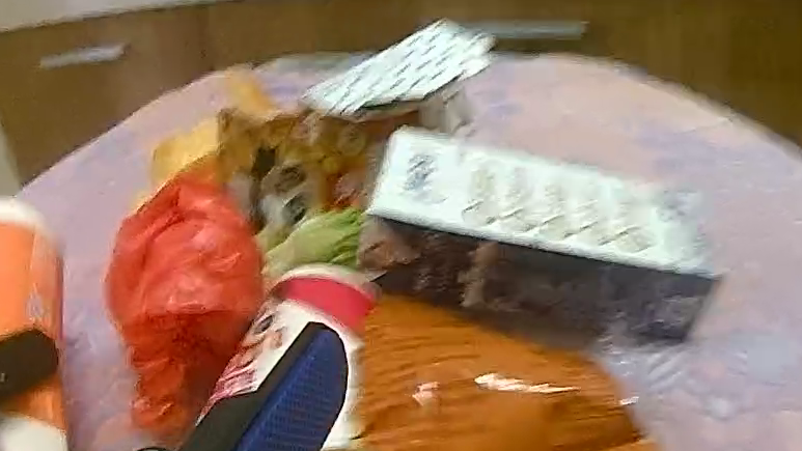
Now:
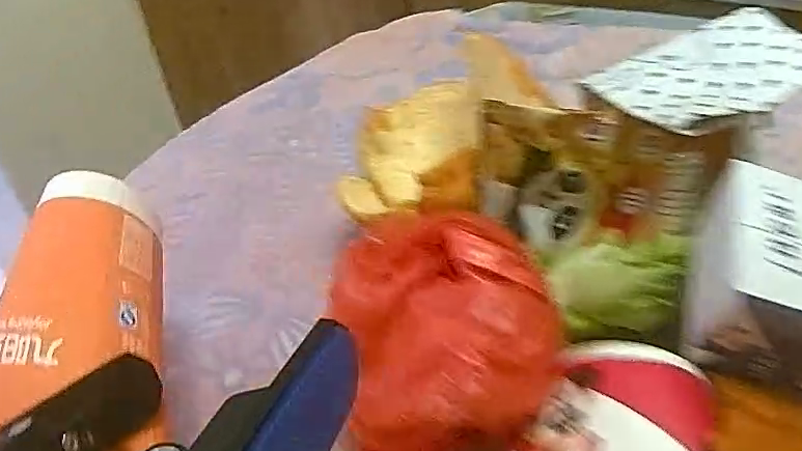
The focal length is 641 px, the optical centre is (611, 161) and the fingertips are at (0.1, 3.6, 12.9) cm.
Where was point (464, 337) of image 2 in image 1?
[185, 257]
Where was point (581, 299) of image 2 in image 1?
[299, 256]
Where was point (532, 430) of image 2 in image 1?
[247, 336]
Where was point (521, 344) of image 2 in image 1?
[226, 261]
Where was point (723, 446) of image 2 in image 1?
[372, 329]
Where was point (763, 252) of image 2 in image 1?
[398, 190]
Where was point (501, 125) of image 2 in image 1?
[234, 129]
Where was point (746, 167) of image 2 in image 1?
[401, 136]
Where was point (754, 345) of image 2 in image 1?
[402, 262]
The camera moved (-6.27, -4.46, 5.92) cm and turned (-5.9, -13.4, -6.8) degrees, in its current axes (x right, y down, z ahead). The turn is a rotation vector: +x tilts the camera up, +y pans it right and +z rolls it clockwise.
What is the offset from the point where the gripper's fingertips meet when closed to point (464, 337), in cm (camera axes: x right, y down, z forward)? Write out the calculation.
Match in image 1: (185, 257)
Lens distortion: significant, but it mostly cancels in the depth
Without the rotation = (185, 257) rotated by (5.9, 13.4, 6.8) degrees = (373, 146)
Disparity in y = 146 - 337 = -191 px
Pixels from centre = 146 - 161 = -15 px
Depth = (focal length * move down - pixels from centre * move ahead) / disparity = (641 * (-4.46) - (-15) * 5.92) / (-191) = (-2858.86 - (-88.8)) / (-191) = -2770.06 / (-191) = 14.5 cm
Right of the camera ≈ -3.5 cm
Down from the camera ≈ 4.2 cm
From the fingertips = (right, down, depth) - fingertips = (-3.5, 4.2, 14.5) - (0.1, 3.6, 12.9) = (-3.6, 0.6, 1.6) cm
Between the fingers? maybe
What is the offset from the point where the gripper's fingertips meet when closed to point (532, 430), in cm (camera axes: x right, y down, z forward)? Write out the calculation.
Match in image 1: (247, 336)
Lens distortion: significant, but it mostly cancels in the depth
Without the rotation = (247, 336) rotated by (5.9, 13.4, 6.8) degrees = (417, 223)
Disparity in y = 223 - 430 = -207 px
Pixels from centre = 223 - 161 = 62 px
Depth = (focal length * move down - pixels from centre * move ahead) / disparity = (641 * (-4.46) - 62 * 5.92) / (-207) = (-2858.86 - 367.04) / (-207) = -3225.9 / (-207) = 15.6 cm
Right of the camera ≈ -2.1 cm
Down from the camera ≈ 7.0 cm
From the fingertips = (right, down, depth) - fingertips = (-2.1, 7.0, 15.6) - (0.1, 3.6, 12.9) = (-2.2, 3.4, 2.7) cm
Between the fingers? no
